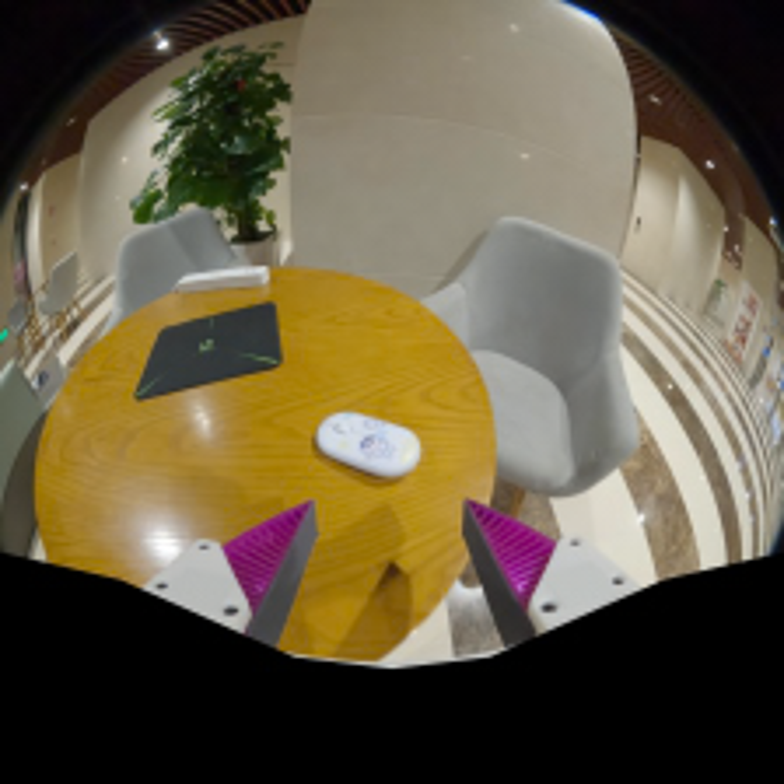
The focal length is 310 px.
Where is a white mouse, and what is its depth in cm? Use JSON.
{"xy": [372, 446], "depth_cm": 28.9}
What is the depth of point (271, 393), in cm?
36.2
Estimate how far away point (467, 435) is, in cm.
33.5
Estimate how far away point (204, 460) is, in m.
0.283
